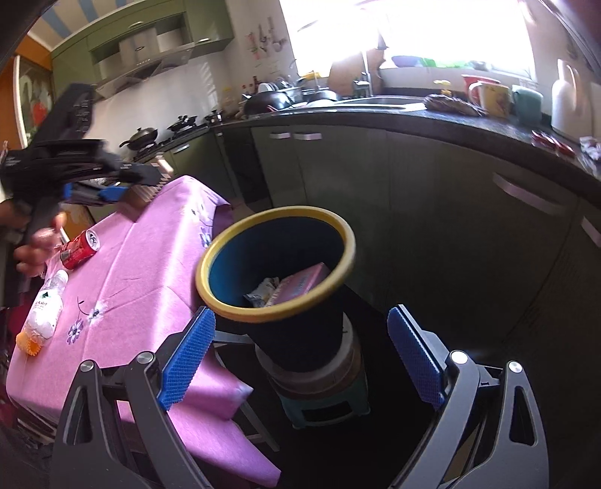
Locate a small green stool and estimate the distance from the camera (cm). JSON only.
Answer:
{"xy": [330, 399], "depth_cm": 45.5}

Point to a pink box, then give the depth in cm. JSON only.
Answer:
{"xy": [303, 281], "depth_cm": 34.5}

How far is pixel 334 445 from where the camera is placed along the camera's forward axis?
52.6 cm

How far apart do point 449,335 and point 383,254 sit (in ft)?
1.034

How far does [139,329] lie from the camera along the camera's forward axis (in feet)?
0.631

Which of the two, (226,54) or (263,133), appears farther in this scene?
(226,54)

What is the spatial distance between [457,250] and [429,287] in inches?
6.26

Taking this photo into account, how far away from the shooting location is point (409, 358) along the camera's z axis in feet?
0.266

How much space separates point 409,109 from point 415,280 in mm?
428

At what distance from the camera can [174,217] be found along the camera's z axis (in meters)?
0.394

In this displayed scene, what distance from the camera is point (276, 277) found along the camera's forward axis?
0.451m

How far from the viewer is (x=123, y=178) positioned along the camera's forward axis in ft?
0.490

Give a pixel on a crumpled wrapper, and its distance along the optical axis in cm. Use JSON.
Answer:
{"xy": [262, 295], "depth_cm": 43.1}

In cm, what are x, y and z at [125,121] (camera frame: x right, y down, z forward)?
(-167.2, -123.2, 154.0)

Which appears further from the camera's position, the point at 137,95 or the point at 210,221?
the point at 137,95

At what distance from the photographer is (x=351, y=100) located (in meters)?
0.788

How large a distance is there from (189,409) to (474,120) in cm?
59.1

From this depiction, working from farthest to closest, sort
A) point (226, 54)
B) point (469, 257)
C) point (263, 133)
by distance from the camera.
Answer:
point (226, 54)
point (263, 133)
point (469, 257)

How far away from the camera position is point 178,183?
0.524 metres

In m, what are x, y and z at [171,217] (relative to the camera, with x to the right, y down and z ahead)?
(-0.241, -0.059, 0.398)
